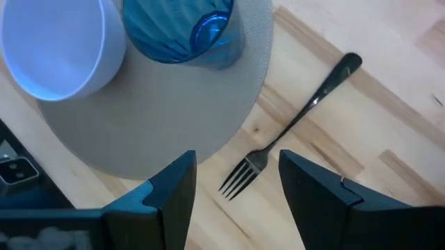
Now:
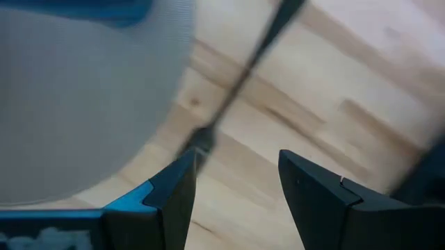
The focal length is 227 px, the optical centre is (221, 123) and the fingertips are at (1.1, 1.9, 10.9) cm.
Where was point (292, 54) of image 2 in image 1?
[342, 107]
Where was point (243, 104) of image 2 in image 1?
[293, 138]
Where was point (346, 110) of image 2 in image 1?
[385, 160]
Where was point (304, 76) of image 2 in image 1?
[349, 125]
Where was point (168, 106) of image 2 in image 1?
[234, 128]
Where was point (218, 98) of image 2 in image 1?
[274, 130]
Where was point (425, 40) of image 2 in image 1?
out of view
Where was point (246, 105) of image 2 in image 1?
[295, 139]
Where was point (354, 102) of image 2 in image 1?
[394, 154]
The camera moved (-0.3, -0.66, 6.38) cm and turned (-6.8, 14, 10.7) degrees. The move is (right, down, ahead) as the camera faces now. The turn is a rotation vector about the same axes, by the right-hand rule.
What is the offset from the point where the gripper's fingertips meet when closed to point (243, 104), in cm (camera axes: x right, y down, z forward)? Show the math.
Same point in image 1: (293, 138)
Lens distortion: small
With the camera's turn undone = (293, 138) rotated by (6.8, -14, -10.7) degrees = (235, 103)
Shift in x = 235 − 243 = -8 px, too small to triangulate
Depth ≈ 20.0 cm
Right of the camera = (x − centre x) × depth / focal length = (243 − 221) × 20.0 / 227 = 1.9 cm
Down from the camera = (y − centre y) × depth / focal length = (104 − 123) × 20.0 / 227 = -1.7 cm
From the fingertips = (right, down, depth) − fingertips = (1.9, -1.7, 20.0) − (1.1, 1.9, 10.9) = (0.8, -3.6, 9.1) cm
Is that point where the fingertips would close? no
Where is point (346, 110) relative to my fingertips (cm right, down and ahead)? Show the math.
Same point in image 1: (385, 160)
Lens distortion: small
With the camera's turn undone = (385, 160) rotated by (6.8, -14, -10.7) degrees = (313, 108)
Shift in x = 313 − 346 = -33 px
Pixels from centre = 313 − 221 = 92 px
Depth = (focal length × move right − pixels from centre × move ahead) / shift = (227 × (-0.3) − 92 × 6.38) / (-33) = (-68.1 − 586.96) / (-33) = -655.06 / (-33) = 19.9 cm
Right of the camera = (x − centre x) × depth / focal length = (346 − 221) × 19.9 / 227 = 11.0 cm
Down from the camera = (y − centre y) × depth / focal length = (110 − 123) × 19.9 / 227 = -1.1 cm
From the fingertips = (right, down, depth) − fingertips = (11.0, -1.1, 19.9) − (1.1, 1.9, 10.9) = (9.9, -3.0, 9.0) cm
Is that point where the fingertips would close? no
